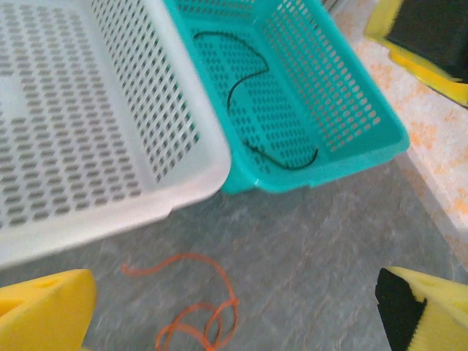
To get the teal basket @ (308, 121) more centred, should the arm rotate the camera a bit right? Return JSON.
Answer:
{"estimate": "yes"}
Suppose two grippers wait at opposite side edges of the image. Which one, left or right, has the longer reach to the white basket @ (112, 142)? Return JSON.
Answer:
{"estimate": "right"}
